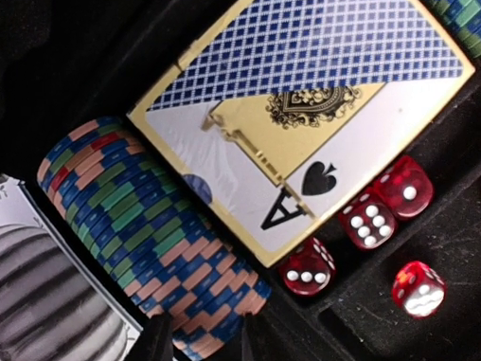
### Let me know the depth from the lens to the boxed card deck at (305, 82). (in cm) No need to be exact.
~9 cm.

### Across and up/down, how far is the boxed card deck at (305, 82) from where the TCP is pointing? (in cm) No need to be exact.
Right 3 cm and up 7 cm.

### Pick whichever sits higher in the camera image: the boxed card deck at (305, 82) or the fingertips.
The boxed card deck at (305, 82).

